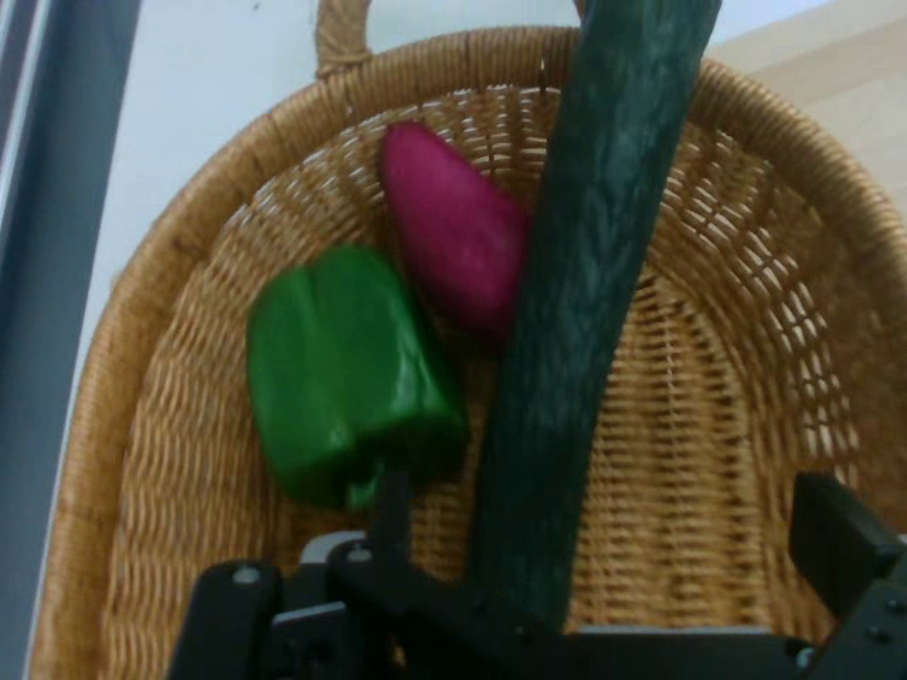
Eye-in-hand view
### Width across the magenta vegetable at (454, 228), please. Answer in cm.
~4 cm

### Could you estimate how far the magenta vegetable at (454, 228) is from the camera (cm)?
~29 cm

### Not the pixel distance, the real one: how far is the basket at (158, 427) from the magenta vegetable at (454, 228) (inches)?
~5 in

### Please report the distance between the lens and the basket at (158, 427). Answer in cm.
~29 cm

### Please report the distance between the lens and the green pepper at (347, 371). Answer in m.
~0.27 m

